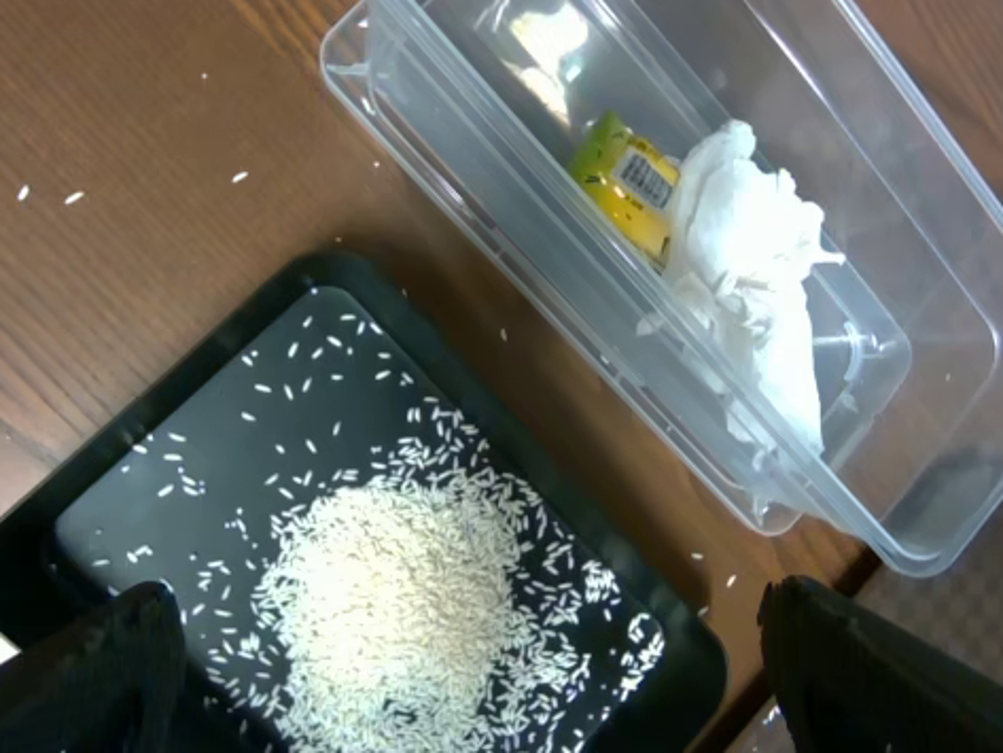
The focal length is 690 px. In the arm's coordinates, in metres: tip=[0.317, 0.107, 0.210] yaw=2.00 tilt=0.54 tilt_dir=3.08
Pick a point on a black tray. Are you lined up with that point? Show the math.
Black tray: pixel (92, 516)
Where the gripper would land: (329, 455)
Offset right in the picture: about -0.096 m
Offset up in the picture: about -0.024 m
Picture right, in the arm's axes = (cos(yaw), sin(yaw)) = (cos(2.00), sin(2.00)) = (-0.416, 0.909)
Picture up, in the arm's axes = (-sin(yaw), cos(yaw)) = (-0.909, -0.416)
Move = offset right * picture right + offset up * picture up = -0.096 * (-0.416, 0.909) + (-0.024) * (-0.909, -0.416) = (0.062, -0.077) m
New position = tip + move = (0.317, 0.107) + (0.062, -0.077) = (0.379, 0.030) m
Length of the move = sqrt(0.062^2 + (-0.077)^2) = 0.099 m
Lined up (within 0.02 m)? 0.099 >= 0.02, so no
